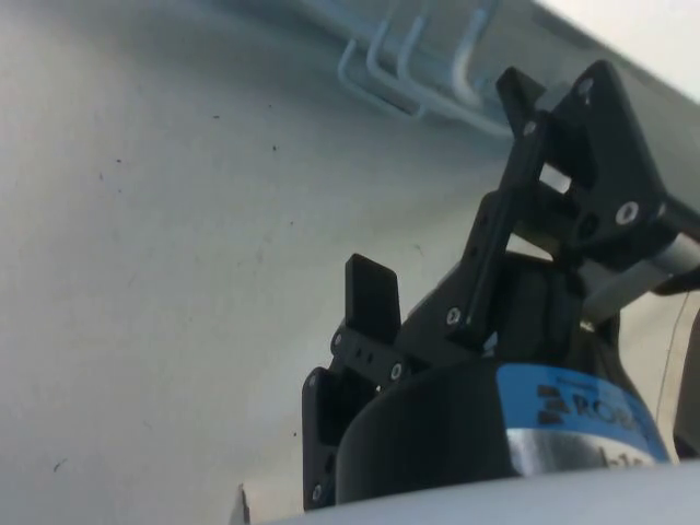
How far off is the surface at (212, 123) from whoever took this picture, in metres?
0.490
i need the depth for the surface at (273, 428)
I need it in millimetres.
577
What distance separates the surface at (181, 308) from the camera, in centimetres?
53.0
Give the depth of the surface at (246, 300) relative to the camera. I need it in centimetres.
53.6
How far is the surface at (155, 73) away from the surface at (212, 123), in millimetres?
50
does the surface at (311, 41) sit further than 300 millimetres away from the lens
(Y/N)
Y
